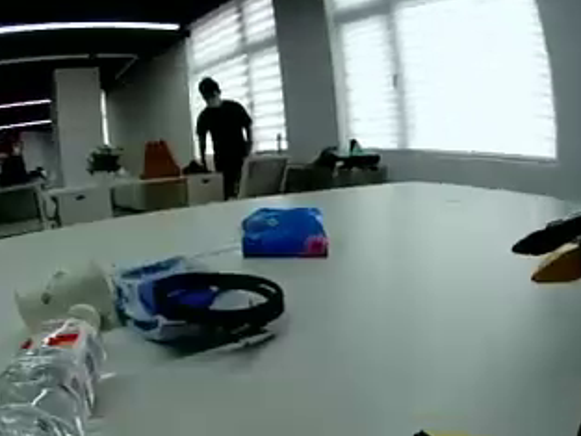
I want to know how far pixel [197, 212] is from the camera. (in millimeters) Approximately 1139 millimeters.
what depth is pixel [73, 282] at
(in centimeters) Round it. Close to 33 centimeters.
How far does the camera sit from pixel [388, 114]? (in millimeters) Depth: 2694 millimeters.
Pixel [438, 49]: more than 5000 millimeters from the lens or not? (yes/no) no
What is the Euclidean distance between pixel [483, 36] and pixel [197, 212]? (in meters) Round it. Around 2.09 meters.
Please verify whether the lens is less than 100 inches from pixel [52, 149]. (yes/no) no
